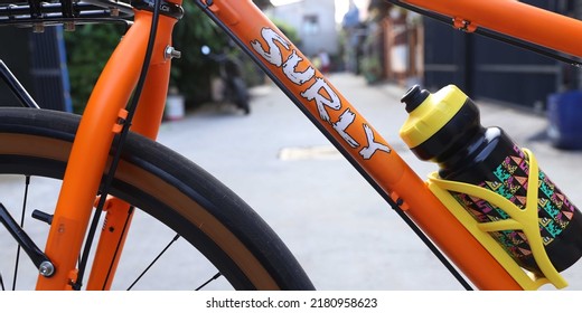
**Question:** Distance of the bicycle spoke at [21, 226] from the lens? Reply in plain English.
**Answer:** It's 77.2 cm away.

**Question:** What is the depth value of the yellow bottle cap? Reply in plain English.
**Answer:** 78.4 cm.

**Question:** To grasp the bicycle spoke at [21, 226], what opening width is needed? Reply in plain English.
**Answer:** Close to 0.2 cm.

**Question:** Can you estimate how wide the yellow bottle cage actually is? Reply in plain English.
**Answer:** About 8.3 cm, judging by the image.

